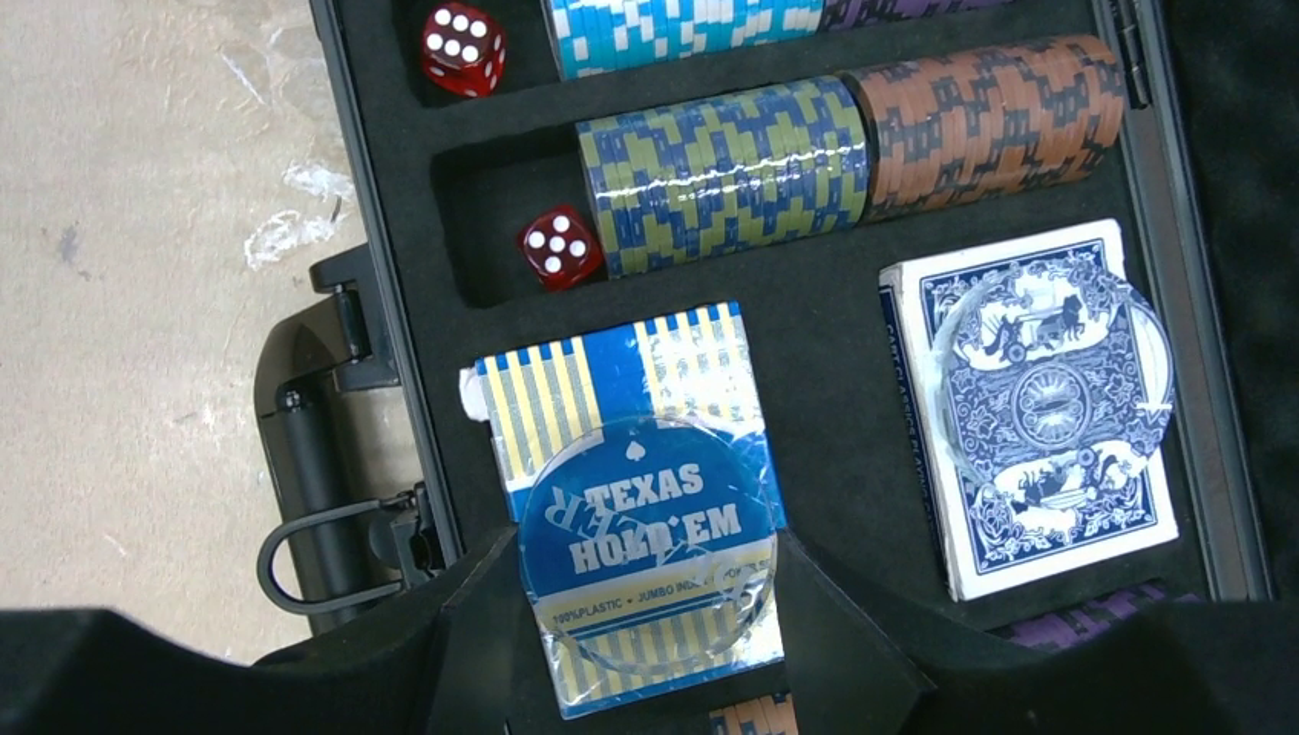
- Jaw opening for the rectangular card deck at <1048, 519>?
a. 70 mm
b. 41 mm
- a
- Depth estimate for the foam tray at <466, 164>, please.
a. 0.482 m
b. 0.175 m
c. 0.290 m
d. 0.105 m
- b
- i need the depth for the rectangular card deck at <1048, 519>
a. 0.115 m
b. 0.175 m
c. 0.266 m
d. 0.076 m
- b
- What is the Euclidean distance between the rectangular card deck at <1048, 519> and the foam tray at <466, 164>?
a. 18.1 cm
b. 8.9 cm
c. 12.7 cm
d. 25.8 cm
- a
